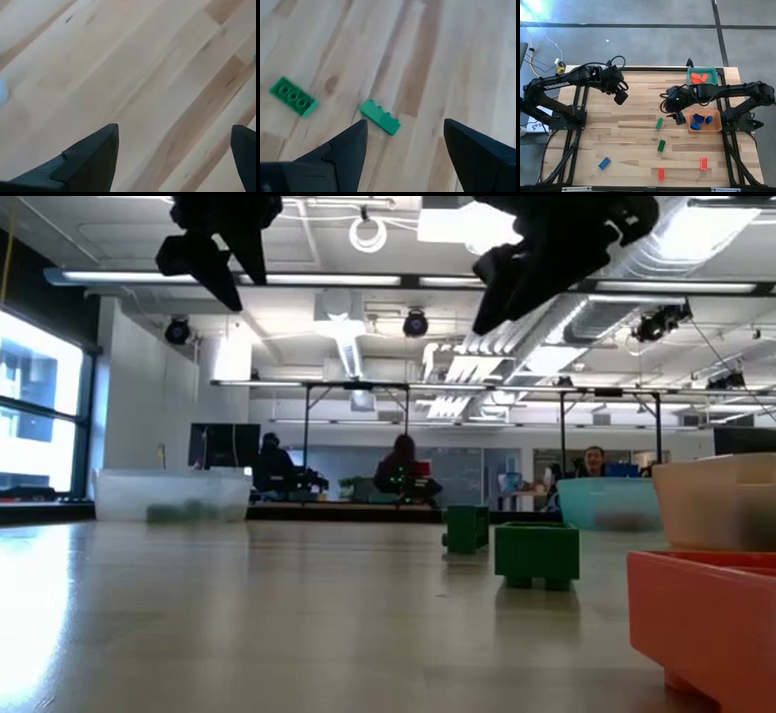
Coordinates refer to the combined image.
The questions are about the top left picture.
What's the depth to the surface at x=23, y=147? approx. 33.0 cm
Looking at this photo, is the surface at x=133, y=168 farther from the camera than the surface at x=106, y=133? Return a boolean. true
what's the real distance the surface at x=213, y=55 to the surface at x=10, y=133 approx. 30.6 cm
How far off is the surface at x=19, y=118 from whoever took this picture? approx. 33.4 cm
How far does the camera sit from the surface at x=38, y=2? approx. 34.9 cm
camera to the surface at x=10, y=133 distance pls approx. 33.1 cm
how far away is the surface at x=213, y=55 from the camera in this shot approx. 35.2 cm
